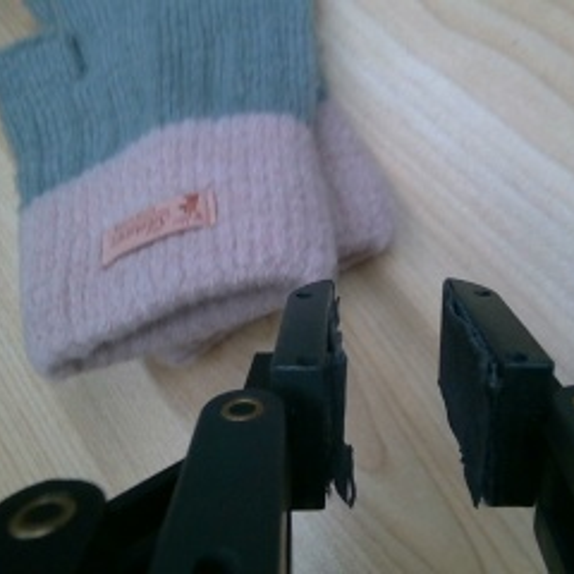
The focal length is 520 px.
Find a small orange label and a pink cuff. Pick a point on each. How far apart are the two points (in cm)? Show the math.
Small orange label: pixel (161, 226), depth ≈ 12.9 cm
Pink cuff: pixel (187, 257), depth ≈ 12.5 cm
Difference across the image ≈ 1.1 cm
Depth difference = 12.9 − 12.5 = 0.4 cm
Distance = √(difference across the image² + depth difference²) = √(1.1² + 0.4²) = 1.2 cm
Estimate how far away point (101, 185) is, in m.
0.140
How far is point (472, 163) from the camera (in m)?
0.161
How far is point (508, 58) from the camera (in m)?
0.169
